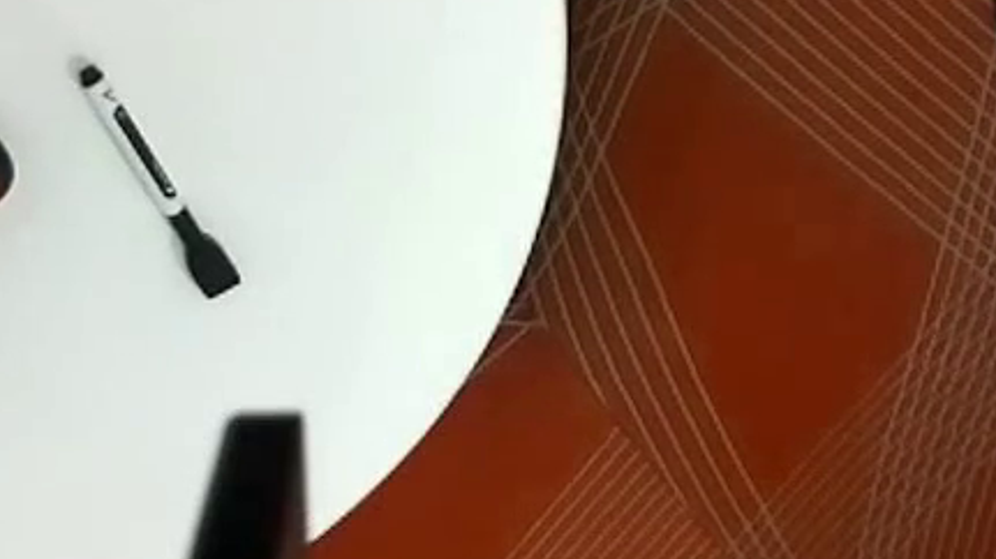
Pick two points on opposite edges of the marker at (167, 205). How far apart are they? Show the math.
Physical size ≈ 12.4 cm
Opposite edges: (74, 69), (225, 289)
Size in pixels = √((225 − 74)² + (289 − 69)²) = 267 px
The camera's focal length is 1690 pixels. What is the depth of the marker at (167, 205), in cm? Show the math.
Distance from the camera = focal length × physical size / size in pixels = 1690 × 12.4 / 267 = 78.5 cm
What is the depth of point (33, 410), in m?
0.793
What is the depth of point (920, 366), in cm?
129.1
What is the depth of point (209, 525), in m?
0.132
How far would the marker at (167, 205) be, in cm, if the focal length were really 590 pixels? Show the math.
Distance from the camera = focal length × physical size / size in pixels = 590 × 12.4 / 267 = 27.4 cm
